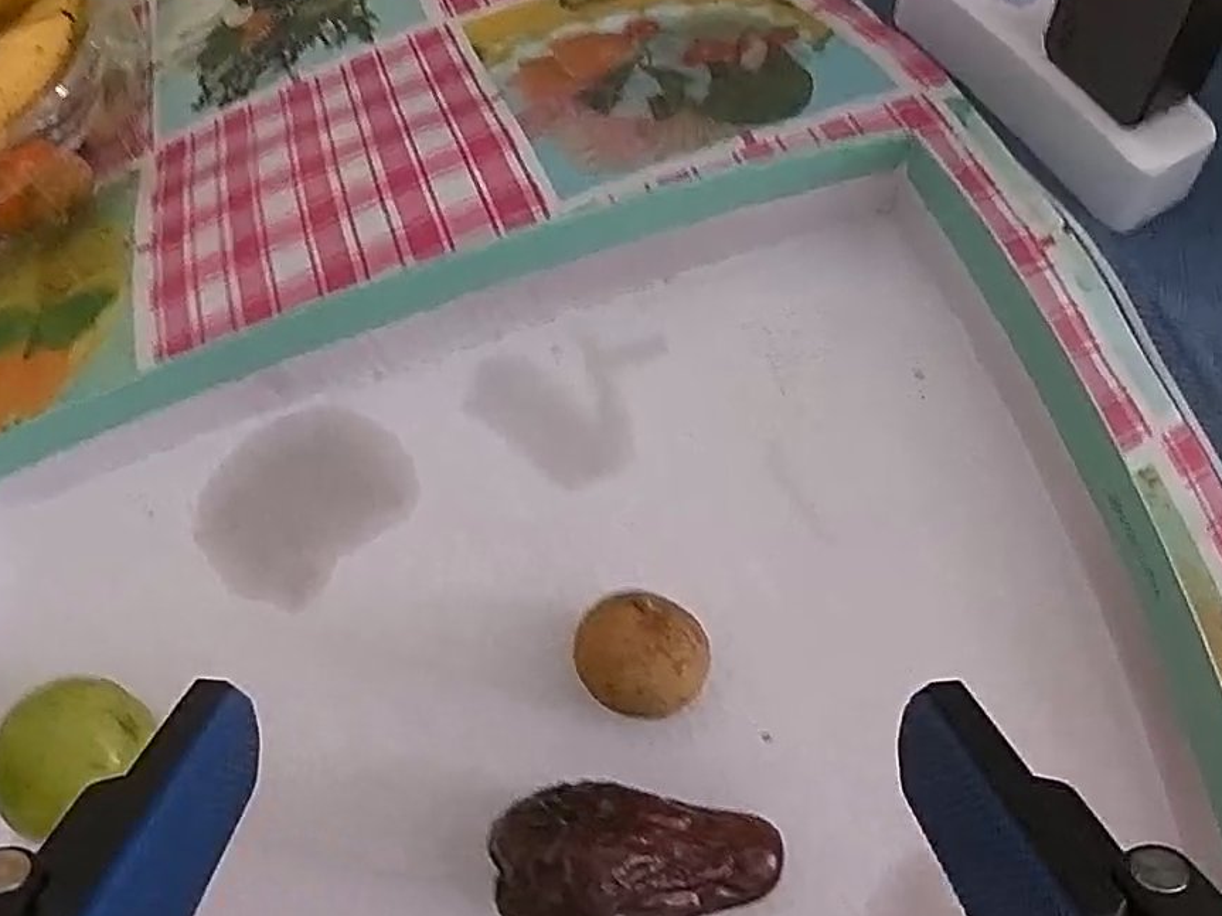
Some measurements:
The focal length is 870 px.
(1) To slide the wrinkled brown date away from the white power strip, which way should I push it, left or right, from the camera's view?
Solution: Left
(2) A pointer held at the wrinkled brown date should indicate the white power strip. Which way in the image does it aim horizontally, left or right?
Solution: Right
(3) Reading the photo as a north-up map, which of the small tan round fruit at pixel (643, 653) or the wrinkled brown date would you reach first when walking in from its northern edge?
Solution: The small tan round fruit
